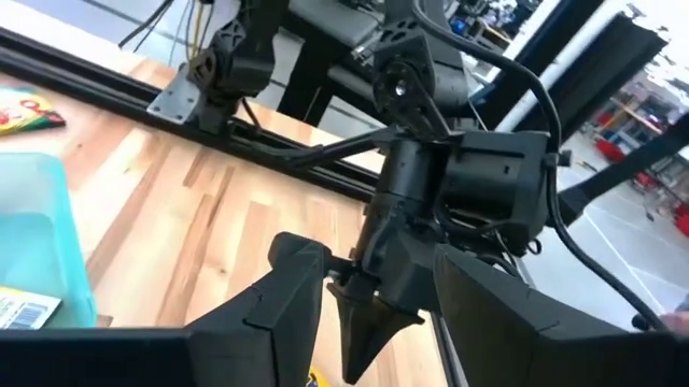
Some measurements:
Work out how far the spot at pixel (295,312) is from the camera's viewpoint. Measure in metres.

around 0.073 metres

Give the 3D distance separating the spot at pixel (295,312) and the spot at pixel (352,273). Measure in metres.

around 0.201 metres

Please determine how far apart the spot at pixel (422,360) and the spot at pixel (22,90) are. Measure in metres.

around 0.590 metres

